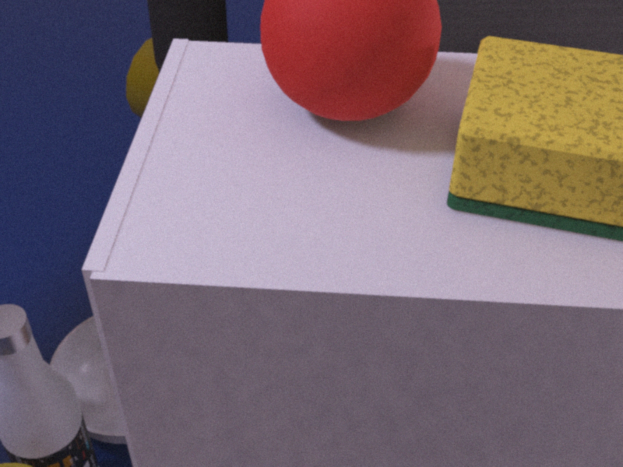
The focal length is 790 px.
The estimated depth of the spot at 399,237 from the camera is 28.5 cm.
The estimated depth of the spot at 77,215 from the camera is 94.4 cm.
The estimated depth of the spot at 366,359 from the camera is 28.7 cm.
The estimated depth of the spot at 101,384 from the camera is 75.6 cm.
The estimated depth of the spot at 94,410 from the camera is 73.3 cm.
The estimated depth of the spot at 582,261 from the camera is 27.7 cm.
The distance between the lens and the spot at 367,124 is 33.7 cm.
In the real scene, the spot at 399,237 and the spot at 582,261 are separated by 6.4 cm, point to point.
